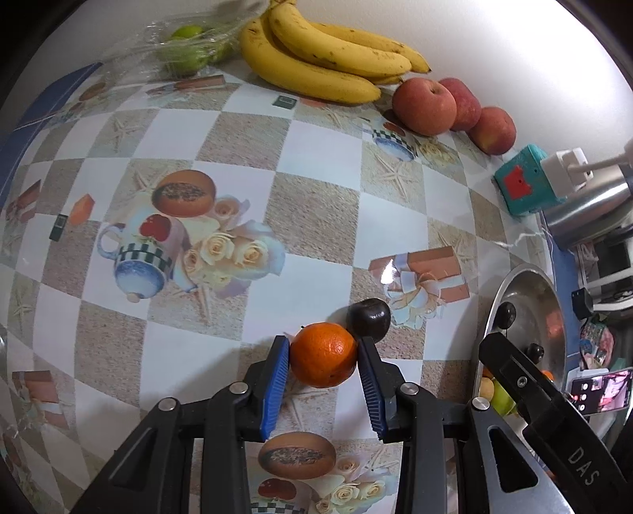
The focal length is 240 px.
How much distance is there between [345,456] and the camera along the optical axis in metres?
0.136

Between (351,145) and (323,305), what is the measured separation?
139 mm

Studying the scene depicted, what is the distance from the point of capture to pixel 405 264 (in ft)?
0.578

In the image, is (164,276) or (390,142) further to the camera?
(390,142)

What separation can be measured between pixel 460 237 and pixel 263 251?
0.575 ft

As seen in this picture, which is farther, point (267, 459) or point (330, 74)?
point (330, 74)

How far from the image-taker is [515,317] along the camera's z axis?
181 millimetres

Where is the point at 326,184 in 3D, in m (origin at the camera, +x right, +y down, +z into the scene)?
(0.005, -0.070, 0.172)

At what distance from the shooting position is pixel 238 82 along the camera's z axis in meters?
0.181

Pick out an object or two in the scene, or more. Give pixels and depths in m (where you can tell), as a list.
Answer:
- dark cherry (368, 315): 0.139 m
- phone (601, 389)

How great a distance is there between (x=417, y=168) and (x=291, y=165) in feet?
0.402

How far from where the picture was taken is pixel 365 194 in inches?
7.04

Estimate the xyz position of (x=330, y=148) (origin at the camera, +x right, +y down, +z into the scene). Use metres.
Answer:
(0.008, -0.108, 0.181)

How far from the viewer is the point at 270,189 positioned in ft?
0.530

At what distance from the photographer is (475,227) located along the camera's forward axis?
209 millimetres

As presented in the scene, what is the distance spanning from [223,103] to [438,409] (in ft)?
0.856

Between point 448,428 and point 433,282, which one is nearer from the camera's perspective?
point 448,428

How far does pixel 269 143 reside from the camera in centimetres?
16.8
